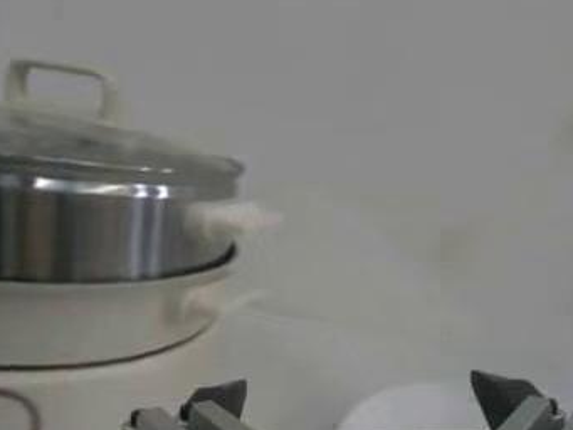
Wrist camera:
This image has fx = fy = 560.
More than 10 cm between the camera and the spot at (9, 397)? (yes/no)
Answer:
yes
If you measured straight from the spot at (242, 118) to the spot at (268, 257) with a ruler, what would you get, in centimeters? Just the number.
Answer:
19.4
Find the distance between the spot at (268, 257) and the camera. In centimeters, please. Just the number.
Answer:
77.8
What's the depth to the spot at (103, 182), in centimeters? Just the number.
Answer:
34.3
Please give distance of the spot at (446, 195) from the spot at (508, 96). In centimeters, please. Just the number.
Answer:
14.8
